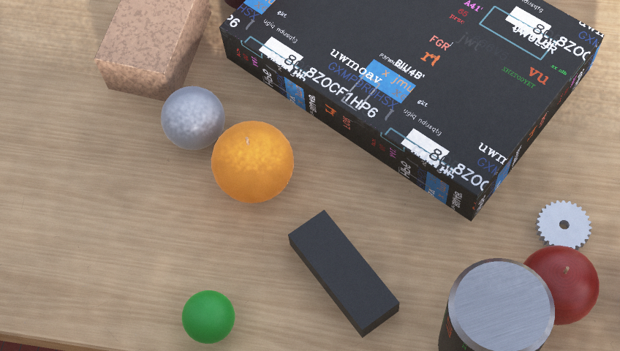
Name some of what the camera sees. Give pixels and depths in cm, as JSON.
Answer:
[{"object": "ball", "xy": [192, 118], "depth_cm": 78.1}, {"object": "gear", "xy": [566, 218], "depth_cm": 76.7}, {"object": "block", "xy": [343, 273], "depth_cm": 74.3}]

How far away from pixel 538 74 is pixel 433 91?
92 millimetres

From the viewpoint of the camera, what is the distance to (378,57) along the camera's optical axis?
79.8 cm

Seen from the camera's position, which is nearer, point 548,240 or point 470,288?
point 470,288

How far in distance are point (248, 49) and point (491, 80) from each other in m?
0.216

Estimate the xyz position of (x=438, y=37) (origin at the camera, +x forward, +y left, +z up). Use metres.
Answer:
(0.803, -0.113, 0.122)

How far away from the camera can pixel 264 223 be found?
0.791 meters

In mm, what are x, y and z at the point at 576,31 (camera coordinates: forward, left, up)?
(798, -234, 127)

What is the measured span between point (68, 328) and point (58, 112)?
0.212 meters

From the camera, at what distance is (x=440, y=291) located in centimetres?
75.5

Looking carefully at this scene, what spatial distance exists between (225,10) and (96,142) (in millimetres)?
183

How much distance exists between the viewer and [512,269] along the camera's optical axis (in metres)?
0.645

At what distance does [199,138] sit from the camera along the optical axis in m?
0.790

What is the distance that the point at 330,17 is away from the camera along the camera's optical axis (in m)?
0.819

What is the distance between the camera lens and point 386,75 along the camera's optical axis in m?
0.789

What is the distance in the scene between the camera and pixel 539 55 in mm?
789

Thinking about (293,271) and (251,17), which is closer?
(293,271)
